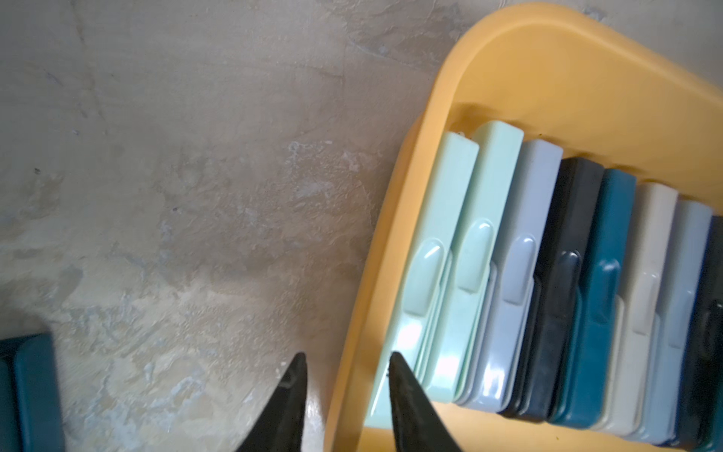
The distance between the lens and point (609, 43) is 10 cm.
Relative to the camera, point (383, 271) sits at a depth of 8 cm.
Point (199, 95) lies at roughly 14 cm from the camera.
